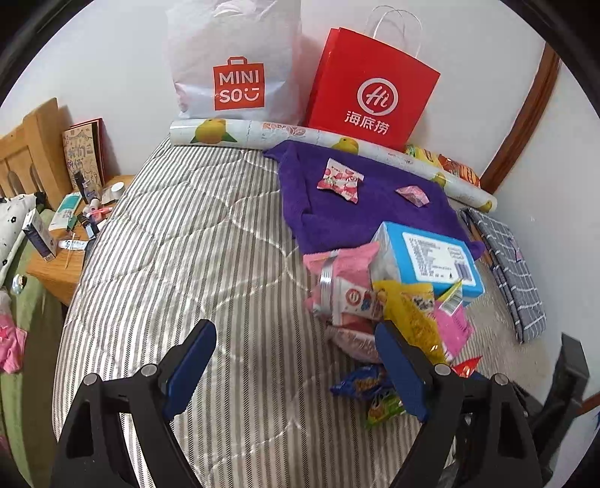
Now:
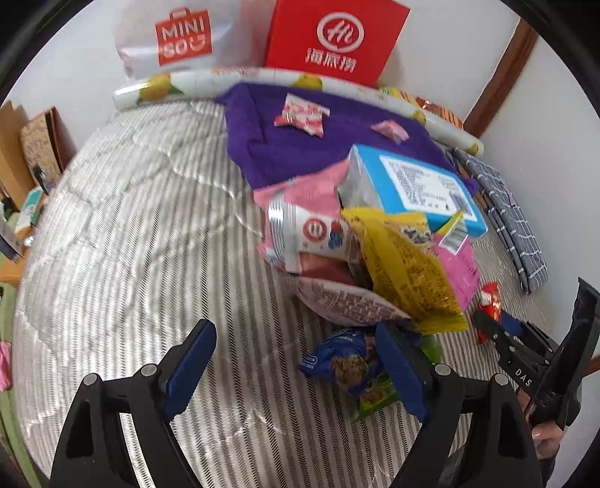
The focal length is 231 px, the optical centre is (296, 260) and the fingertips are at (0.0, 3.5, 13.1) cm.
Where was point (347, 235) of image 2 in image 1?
[374, 301]
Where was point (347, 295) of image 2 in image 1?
[370, 342]
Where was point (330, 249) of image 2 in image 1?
[361, 311]
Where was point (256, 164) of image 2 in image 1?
[306, 232]
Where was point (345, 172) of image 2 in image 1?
[377, 251]
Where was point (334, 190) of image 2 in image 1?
[368, 266]
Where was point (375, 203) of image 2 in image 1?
[396, 276]
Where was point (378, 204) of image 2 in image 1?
[398, 276]
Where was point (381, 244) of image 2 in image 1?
[397, 310]
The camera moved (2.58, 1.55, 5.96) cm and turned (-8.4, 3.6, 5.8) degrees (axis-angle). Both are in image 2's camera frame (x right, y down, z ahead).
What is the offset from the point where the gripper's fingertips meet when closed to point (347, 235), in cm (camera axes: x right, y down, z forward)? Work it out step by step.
In image 1: (374, 301)
Lens distortion: too large to triangulate
Depth by eye ≈ 13.3 cm
Right of the camera = (x - centre x) × depth / focal length = (347 - 296) × 13.3 / 231 = 2.9 cm
Down from the camera = (y - centre y) × depth / focal length = (235 - 260) × 13.3 / 231 = -1.4 cm
From the fingertips = (right, down, depth) - fingertips = (2.9, -1.4, 13.3) - (0.0, 3.5, 13.1) = (2.9, -4.9, 0.2) cm
If I closed now, would that point be between the fingertips? no
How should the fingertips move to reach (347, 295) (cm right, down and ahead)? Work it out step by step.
In image 1: (370, 342)
Lens distortion: too large to triangulate
Depth by eye ≈ 11.5 cm
Right of the camera = (x - centre x) × depth / focal length = (347 - 296) × 11.5 / 231 = 2.5 cm
Down from the camera = (y - centre y) × depth / focal length = (295 - 260) × 11.5 / 231 = 1.7 cm
From the fingertips = (right, down, depth) - fingertips = (2.5, 1.7, 11.5) - (0.0, 3.5, 13.1) = (2.5, -1.8, -1.6) cm
If I closed now, would that point be between the fingertips? no
